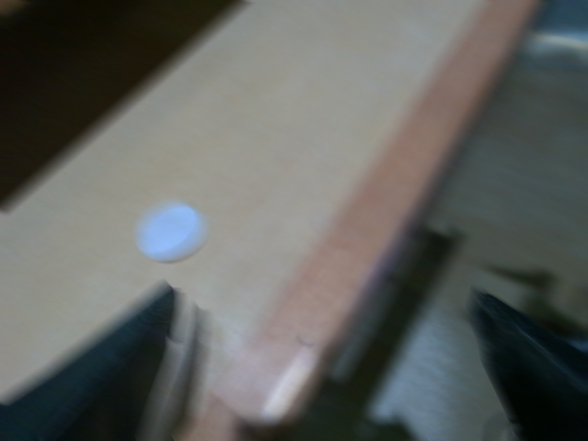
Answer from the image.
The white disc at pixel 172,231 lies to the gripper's left.
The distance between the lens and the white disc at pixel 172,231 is 0.14 m.
